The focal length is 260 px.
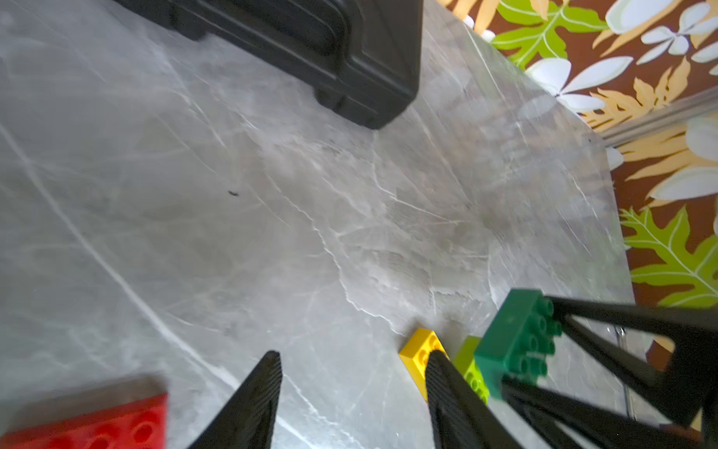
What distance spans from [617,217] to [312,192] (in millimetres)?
708

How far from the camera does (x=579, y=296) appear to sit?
427 millimetres

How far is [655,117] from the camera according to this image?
594 millimetres

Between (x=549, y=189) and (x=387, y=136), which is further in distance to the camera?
(x=549, y=189)

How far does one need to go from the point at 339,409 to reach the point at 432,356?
14.4cm

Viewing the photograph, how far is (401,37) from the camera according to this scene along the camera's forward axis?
0.212m

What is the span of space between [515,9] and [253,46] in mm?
445

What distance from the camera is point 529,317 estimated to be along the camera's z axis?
0.163m

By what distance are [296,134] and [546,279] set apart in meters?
0.390

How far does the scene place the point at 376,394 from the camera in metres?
0.217

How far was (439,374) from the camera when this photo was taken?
84 mm

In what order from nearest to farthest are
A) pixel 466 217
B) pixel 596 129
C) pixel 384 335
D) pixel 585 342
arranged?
pixel 585 342
pixel 384 335
pixel 466 217
pixel 596 129

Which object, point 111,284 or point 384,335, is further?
point 384,335

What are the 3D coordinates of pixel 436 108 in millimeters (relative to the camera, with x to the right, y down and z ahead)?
(97, -135, 326)

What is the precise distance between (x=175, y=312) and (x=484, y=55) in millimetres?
505

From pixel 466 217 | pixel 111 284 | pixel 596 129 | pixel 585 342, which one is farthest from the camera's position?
pixel 596 129

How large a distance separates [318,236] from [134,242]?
118 millimetres

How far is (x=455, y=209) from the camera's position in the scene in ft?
1.014

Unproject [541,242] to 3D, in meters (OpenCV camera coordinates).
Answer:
(0.270, 0.024, 0.396)

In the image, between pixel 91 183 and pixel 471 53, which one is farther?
pixel 471 53

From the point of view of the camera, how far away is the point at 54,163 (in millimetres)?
141

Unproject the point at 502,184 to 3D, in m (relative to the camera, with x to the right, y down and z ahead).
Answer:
(0.200, -0.052, 0.371)

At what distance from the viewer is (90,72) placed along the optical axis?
0.156 meters
